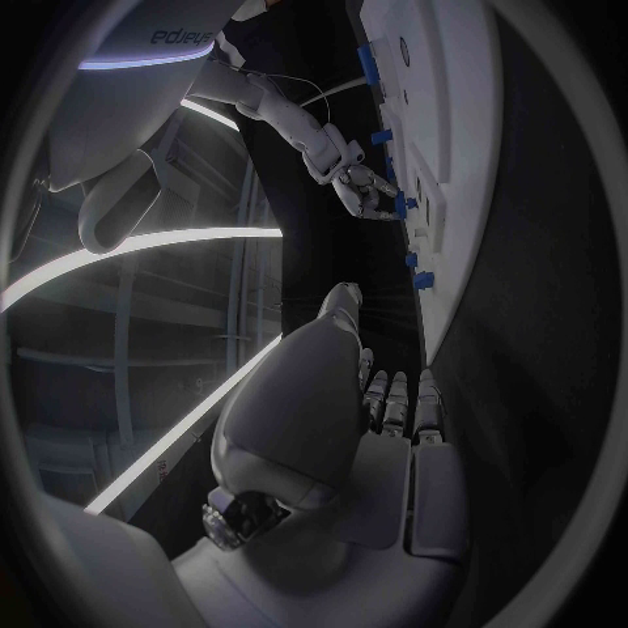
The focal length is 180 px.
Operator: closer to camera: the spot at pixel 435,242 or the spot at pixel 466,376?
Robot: spot at pixel 466,376
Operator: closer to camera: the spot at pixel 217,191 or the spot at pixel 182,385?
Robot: spot at pixel 182,385
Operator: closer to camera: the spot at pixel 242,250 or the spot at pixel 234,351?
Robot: spot at pixel 234,351
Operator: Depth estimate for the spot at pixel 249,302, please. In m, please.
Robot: 2.54
